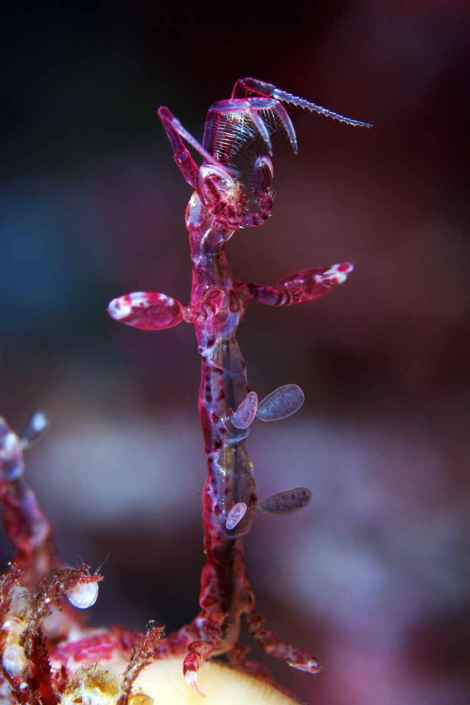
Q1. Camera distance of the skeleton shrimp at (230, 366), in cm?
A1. 1.9cm

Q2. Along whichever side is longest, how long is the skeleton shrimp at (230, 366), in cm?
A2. 1.9cm

